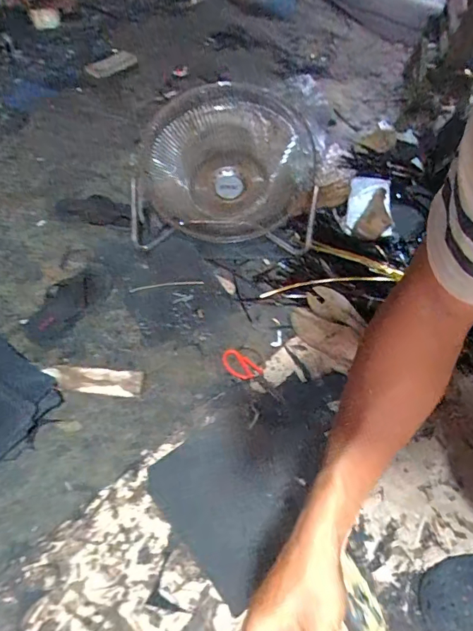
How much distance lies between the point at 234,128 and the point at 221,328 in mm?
460

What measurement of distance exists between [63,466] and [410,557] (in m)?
0.68

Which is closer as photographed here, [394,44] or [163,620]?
[163,620]

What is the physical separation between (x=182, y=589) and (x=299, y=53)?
2.00m

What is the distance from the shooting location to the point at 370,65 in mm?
1978

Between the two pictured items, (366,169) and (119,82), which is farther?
(119,82)

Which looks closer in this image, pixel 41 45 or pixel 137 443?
pixel 137 443

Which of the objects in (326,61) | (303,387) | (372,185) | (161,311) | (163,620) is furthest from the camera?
(326,61)

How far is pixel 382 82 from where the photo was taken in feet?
6.19

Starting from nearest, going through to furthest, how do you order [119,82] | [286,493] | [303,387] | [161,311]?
1. [286,493]
2. [303,387]
3. [161,311]
4. [119,82]

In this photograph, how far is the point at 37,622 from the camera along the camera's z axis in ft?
2.46

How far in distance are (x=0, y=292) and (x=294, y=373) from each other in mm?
754

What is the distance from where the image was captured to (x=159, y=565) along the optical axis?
808 millimetres

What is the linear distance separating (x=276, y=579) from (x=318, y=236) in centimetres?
100.7

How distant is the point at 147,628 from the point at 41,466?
0.35 meters

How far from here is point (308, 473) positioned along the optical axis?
935mm

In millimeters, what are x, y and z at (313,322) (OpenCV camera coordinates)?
(187, 16, 1119)

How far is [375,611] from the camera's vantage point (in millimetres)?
422

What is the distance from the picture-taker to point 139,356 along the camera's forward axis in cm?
107.0

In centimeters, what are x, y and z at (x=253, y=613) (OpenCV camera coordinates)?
(1.3, 23.8, 37.0)

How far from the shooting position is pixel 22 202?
1.38 meters

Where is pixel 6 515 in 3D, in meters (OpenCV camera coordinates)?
(-0.421, 0.366, 0.847)

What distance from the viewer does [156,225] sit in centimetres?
126.9
